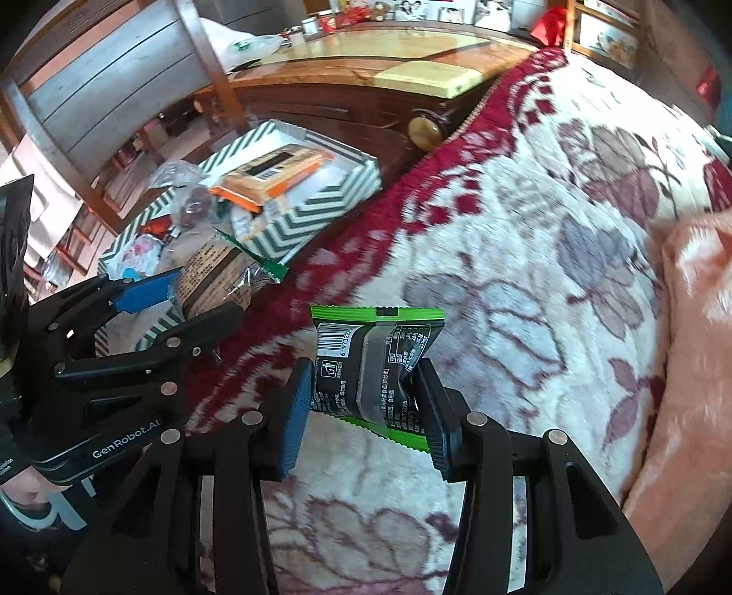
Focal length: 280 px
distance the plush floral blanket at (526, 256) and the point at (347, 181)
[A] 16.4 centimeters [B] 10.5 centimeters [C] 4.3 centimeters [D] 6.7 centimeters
A
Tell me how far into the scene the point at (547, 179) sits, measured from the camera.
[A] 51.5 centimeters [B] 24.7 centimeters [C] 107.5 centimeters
B
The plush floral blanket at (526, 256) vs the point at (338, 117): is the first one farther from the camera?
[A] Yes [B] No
B
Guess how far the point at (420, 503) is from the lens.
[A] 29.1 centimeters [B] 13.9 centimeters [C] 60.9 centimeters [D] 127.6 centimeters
B
